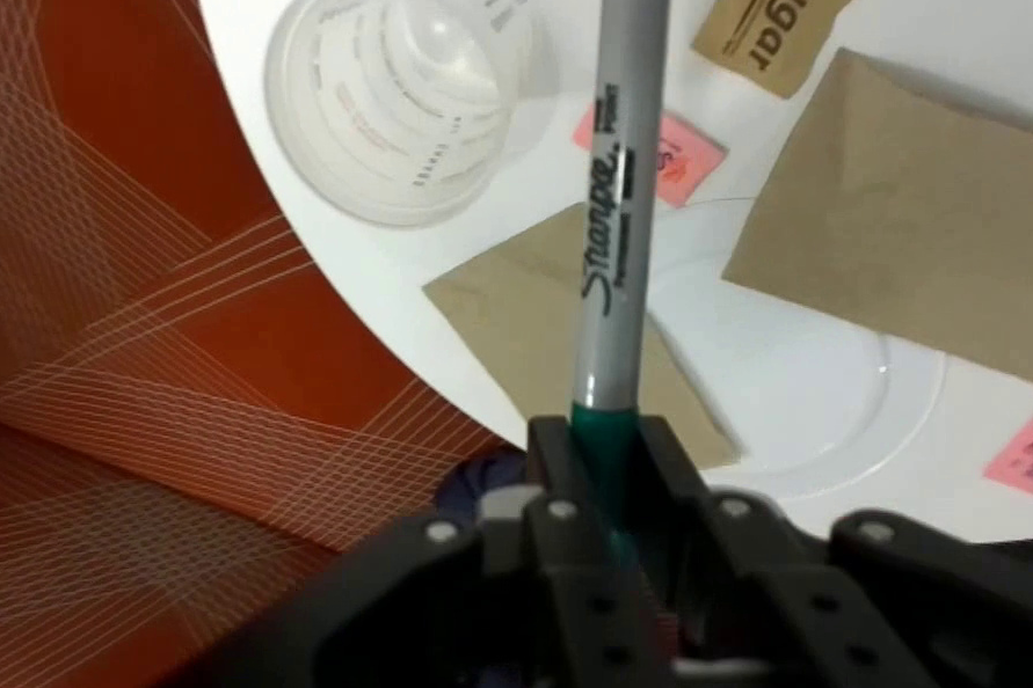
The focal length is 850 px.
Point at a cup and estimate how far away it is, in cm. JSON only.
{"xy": [387, 112], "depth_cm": 36.8}
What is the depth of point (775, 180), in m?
0.382
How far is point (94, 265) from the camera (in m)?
0.908
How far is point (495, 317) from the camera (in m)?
0.477
